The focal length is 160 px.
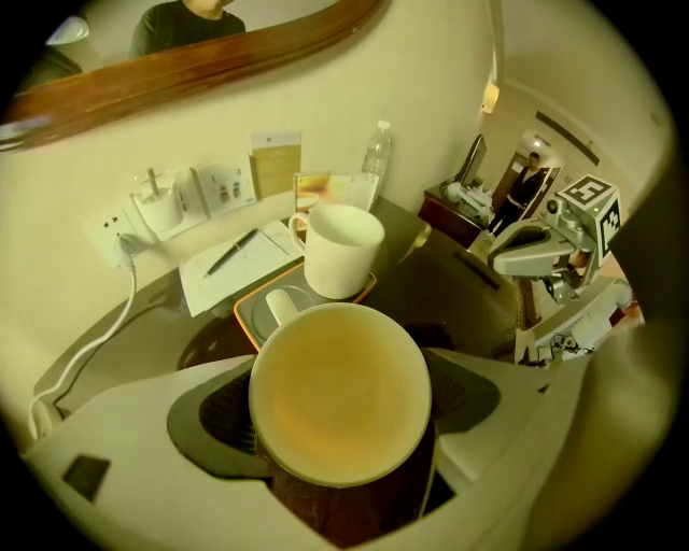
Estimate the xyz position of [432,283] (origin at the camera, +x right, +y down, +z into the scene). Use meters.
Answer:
(0.176, 0.023, 0.286)

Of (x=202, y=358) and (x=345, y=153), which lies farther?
(x=345, y=153)

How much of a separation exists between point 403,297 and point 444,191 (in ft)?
3.890

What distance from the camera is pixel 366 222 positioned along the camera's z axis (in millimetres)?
189

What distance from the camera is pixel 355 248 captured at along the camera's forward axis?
0.143 m

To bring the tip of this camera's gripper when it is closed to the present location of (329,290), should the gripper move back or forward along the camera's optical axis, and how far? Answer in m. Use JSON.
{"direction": "forward", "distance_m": 0.084}

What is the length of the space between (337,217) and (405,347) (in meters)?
0.160

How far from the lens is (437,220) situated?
3.248ft

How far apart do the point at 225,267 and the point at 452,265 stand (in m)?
0.456

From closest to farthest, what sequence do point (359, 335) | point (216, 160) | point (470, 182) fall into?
point (359, 335), point (216, 160), point (470, 182)

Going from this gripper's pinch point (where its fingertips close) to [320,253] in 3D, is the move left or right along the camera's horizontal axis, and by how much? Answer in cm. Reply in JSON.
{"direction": "left", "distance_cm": 2.8}

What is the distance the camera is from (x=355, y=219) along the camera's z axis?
19.6cm

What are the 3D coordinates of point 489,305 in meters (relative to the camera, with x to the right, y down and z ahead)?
(0.319, 0.072, 0.272)

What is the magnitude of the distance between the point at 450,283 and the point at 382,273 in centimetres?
15.3

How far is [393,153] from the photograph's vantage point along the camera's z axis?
488 mm

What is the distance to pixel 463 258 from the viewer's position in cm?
36.2

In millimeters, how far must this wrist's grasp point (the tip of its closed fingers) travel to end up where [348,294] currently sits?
98

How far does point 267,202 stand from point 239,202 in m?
0.059

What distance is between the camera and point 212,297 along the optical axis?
0.629 ft

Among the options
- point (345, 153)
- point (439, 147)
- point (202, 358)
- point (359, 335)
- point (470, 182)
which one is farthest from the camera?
point (470, 182)

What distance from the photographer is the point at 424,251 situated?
1.143 ft

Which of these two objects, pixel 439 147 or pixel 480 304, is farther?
pixel 439 147

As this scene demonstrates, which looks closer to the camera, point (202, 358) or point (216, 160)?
point (202, 358)

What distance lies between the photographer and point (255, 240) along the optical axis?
0.272 meters

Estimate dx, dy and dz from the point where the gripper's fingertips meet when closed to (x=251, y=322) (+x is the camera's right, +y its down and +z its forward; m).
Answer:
(-0.111, 0.006, 0.060)

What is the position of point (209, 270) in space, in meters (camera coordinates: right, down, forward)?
(-0.200, -0.001, 0.208)

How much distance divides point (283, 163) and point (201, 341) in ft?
1.057
